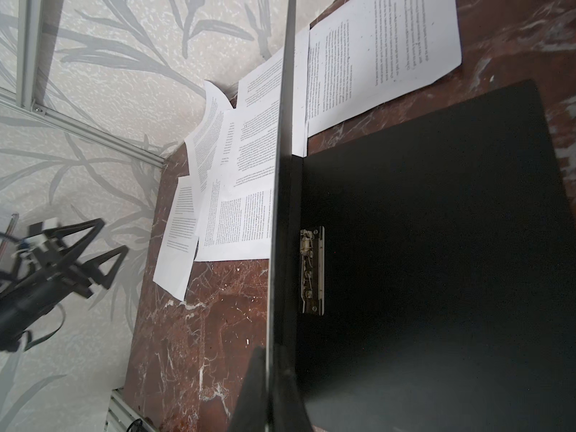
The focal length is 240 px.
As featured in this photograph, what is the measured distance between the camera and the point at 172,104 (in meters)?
0.68

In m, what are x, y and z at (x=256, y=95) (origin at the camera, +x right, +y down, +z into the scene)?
(-0.072, -0.245, 0.528)

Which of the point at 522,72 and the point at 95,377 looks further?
the point at 95,377

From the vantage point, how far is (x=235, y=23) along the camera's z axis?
493mm

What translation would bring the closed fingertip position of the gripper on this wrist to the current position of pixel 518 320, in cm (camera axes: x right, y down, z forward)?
(17.2, 1.8, 9.4)

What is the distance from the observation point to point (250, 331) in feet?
1.22

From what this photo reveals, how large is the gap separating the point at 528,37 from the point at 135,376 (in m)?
0.89

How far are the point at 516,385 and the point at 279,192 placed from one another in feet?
0.71

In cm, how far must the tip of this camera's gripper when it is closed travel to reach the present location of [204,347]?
41.5

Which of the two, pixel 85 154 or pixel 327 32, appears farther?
pixel 85 154

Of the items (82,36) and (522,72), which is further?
(82,36)

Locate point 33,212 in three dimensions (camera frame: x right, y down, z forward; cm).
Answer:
(-71.7, -0.9, 62.2)

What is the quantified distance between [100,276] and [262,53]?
0.55 m

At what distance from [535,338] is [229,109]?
60.5 cm

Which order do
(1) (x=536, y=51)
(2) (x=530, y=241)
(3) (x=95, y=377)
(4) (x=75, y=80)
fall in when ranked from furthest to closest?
(3) (x=95, y=377) > (4) (x=75, y=80) > (1) (x=536, y=51) > (2) (x=530, y=241)

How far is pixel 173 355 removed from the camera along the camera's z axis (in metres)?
0.50

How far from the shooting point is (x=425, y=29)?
308 millimetres

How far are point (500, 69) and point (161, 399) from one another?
0.72 meters

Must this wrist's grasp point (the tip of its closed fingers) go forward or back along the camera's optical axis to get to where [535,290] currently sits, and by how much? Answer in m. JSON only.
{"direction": "forward", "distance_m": 0.093}

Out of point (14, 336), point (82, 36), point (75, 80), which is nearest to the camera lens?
point (14, 336)

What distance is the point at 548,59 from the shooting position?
0.23m

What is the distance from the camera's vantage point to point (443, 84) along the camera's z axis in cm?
28.0

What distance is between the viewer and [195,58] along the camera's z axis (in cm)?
55.8

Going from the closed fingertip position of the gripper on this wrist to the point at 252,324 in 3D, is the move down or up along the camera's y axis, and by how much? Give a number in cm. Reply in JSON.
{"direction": "down", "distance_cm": 10.6}

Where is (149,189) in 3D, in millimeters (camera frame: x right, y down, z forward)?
(-529, -92, 880)

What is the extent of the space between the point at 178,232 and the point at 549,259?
0.65 metres

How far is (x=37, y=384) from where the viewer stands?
56.5cm
